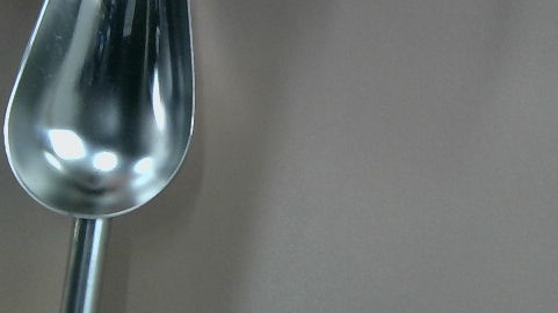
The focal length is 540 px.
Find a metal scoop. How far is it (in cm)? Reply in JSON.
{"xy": [100, 96], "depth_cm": 27.7}
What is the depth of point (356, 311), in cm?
31.2
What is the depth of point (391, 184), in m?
0.305
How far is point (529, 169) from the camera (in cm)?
30.2
